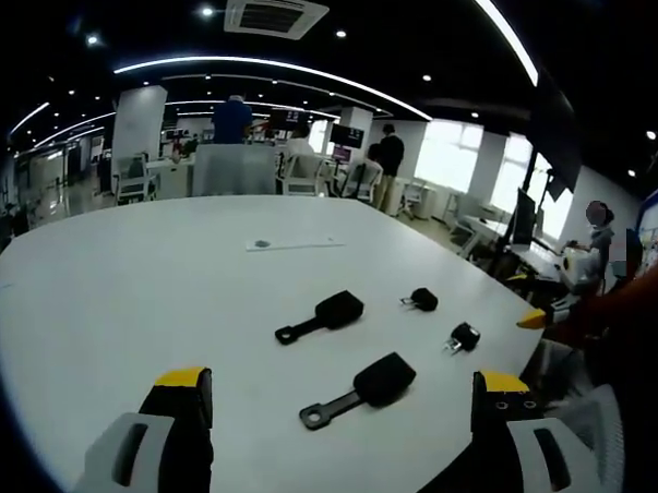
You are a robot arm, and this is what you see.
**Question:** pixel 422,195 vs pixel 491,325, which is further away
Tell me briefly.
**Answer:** It would be pixel 422,195.

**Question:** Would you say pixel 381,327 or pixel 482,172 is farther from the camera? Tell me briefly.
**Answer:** Pixel 482,172, by depth.

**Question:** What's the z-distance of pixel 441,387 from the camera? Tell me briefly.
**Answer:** I'd estimate 26.4 centimetres.

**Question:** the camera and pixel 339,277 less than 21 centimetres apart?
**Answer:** no

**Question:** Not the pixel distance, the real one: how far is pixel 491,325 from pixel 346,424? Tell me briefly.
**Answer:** Roughly 41.6 centimetres in a straight line.

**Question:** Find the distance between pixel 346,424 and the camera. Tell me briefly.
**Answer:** Roughly 20.8 centimetres.

